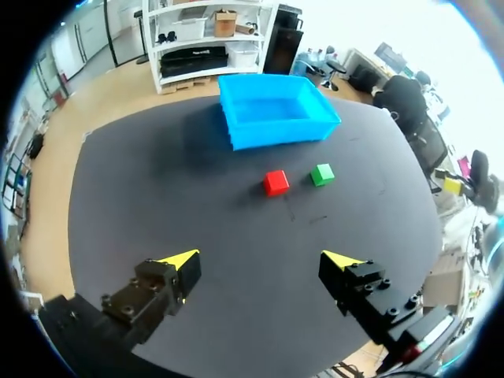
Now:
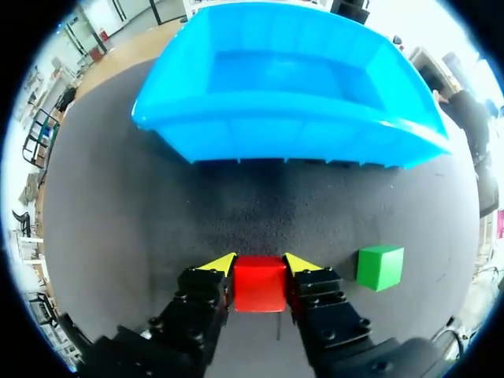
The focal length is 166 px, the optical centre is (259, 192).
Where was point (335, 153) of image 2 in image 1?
[287, 138]
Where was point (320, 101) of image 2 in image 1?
[280, 121]
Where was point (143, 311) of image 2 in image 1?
[218, 232]
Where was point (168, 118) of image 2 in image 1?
[244, 128]
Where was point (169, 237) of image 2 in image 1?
[231, 181]
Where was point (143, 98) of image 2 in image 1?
[234, 122]
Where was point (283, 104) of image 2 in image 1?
[272, 123]
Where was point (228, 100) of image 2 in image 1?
[260, 123]
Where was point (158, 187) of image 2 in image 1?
[219, 163]
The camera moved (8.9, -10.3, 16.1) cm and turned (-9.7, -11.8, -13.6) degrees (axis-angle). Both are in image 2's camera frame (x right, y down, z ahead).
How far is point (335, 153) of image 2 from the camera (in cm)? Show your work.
In image 1: (287, 138)
Lens distortion: too large to triangulate
Estimated depth ~ 10.5 cm
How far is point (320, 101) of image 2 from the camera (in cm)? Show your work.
In image 1: (280, 121)
Lens distortion: too large to triangulate
Estimated depth ~ 5.2 cm
